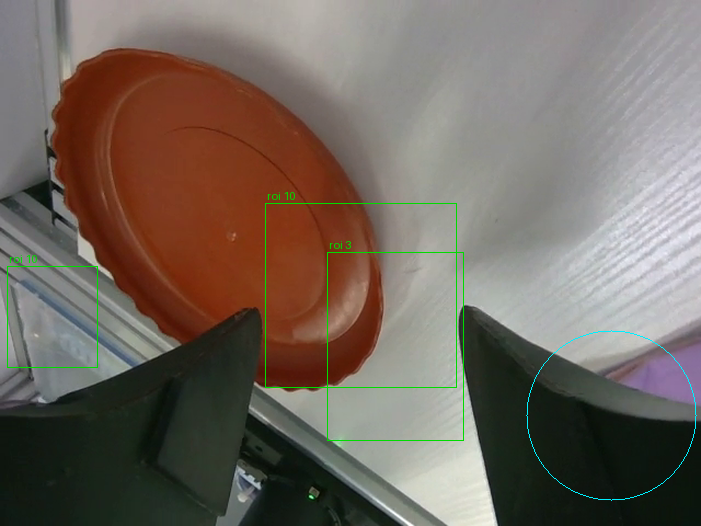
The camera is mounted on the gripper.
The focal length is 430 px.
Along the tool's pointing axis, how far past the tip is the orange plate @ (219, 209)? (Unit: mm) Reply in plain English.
The orange plate @ (219, 209): 64mm.
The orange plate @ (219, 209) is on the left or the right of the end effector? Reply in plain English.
Left, no doubt.
